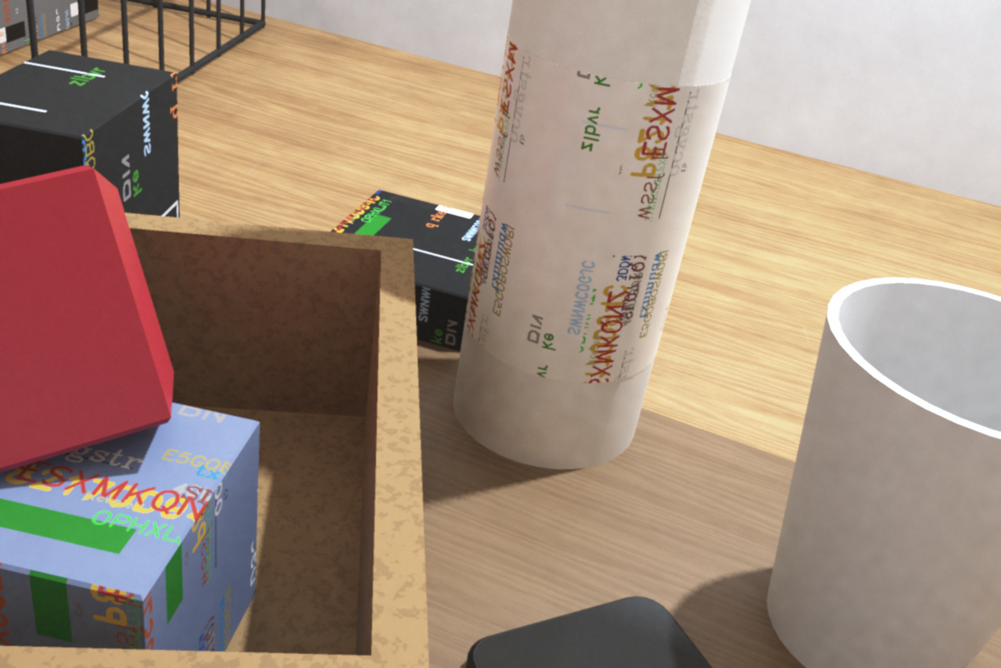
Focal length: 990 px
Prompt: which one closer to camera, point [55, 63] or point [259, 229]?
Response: point [259, 229]

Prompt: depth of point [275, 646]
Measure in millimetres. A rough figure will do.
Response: 281 mm

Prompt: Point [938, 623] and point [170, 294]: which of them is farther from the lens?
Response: point [170, 294]

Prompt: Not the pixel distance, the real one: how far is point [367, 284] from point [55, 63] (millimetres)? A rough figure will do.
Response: 193 mm

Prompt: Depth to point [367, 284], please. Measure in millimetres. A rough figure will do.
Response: 351 mm

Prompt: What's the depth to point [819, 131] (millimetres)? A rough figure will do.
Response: 743 mm

